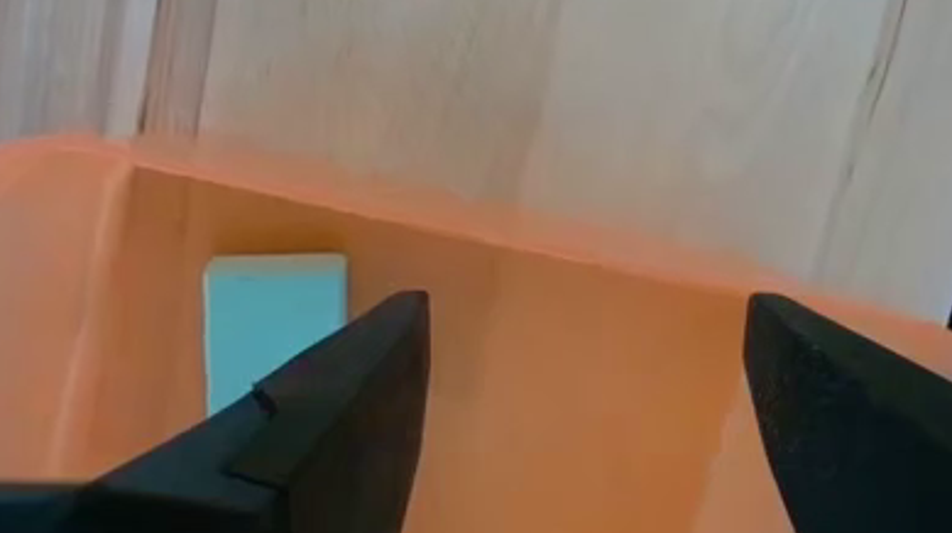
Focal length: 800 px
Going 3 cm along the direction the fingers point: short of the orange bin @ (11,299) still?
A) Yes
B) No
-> A)
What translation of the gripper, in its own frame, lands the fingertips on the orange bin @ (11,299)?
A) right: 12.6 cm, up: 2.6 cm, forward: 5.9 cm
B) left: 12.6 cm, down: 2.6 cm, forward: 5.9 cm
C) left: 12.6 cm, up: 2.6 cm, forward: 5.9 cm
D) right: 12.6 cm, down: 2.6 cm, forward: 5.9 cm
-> B)
